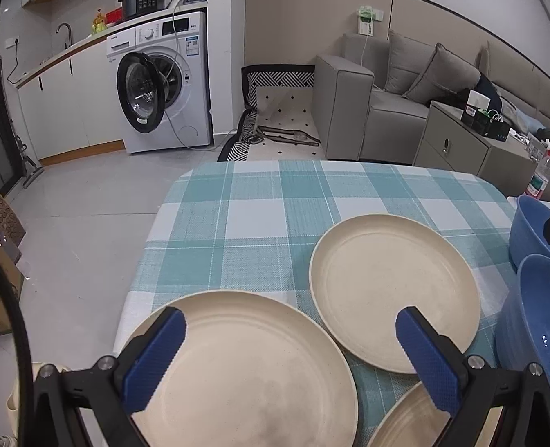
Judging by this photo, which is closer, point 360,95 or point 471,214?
point 471,214

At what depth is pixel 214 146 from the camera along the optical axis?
4.896ft

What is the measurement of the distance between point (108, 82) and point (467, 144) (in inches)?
76.12

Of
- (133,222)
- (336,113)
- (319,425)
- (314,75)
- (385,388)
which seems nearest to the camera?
(319,425)

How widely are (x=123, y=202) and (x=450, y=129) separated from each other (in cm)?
149.6

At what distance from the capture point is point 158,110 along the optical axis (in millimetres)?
1059

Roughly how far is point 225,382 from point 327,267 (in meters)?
0.153

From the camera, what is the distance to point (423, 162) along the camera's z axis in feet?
3.187

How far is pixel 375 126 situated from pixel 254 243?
1.109m

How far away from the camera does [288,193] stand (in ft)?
1.204

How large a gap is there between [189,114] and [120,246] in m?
0.843

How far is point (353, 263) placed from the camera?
0.265 m

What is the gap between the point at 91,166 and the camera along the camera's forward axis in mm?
1416

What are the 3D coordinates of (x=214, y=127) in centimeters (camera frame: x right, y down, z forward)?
(-37.0, -58.2, 142.2)

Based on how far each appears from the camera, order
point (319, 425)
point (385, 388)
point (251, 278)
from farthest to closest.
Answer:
point (251, 278) > point (385, 388) > point (319, 425)

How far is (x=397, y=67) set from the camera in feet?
4.157

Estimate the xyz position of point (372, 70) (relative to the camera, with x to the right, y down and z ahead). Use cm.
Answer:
(65.6, -107.9, 142.4)

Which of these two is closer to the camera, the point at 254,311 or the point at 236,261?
the point at 254,311

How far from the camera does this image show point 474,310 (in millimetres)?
190

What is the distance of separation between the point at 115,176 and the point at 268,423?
5.122ft

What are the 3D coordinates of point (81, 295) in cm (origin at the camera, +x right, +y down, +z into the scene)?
(-73.5, 25.7, 70.5)

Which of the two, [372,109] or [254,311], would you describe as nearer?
[254,311]

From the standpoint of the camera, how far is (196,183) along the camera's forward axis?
0.387 m
